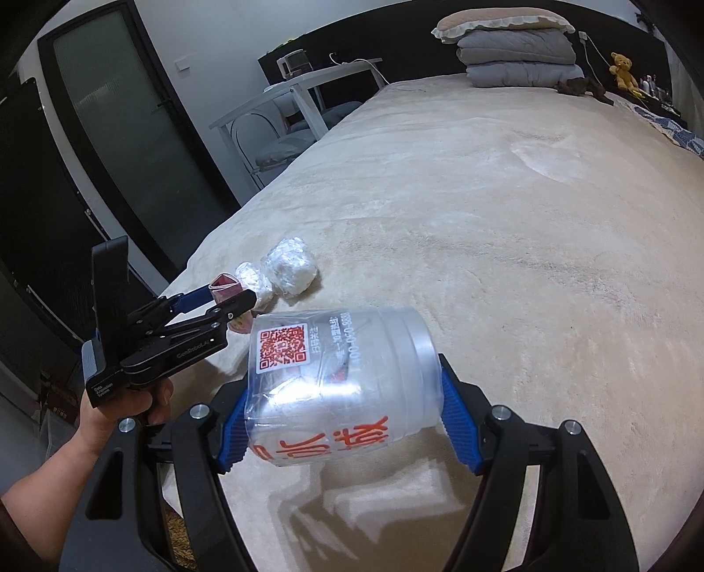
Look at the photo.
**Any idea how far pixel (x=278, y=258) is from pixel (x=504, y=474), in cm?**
25.0 cm.

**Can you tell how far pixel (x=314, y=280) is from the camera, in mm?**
282 mm.

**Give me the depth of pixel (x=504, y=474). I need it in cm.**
4.7 cm.

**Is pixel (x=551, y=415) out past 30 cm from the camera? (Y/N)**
N.

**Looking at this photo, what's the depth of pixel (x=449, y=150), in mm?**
388 mm.

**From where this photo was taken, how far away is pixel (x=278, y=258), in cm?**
25.9 cm.

